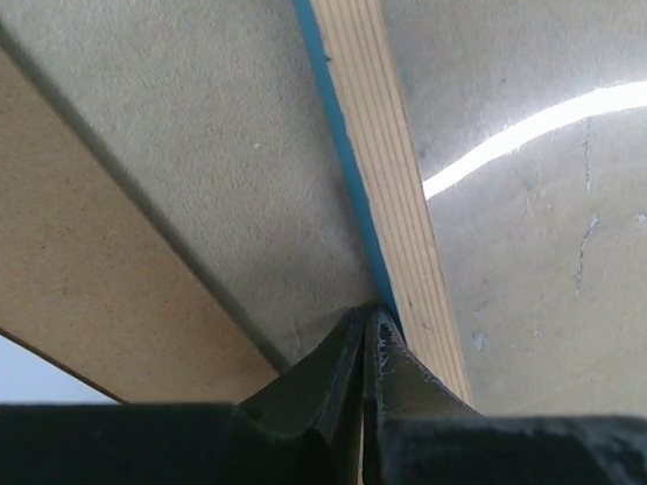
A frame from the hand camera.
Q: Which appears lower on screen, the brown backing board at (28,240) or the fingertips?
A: the fingertips
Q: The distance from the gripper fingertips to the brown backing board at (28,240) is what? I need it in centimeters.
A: about 8.6 centimetres
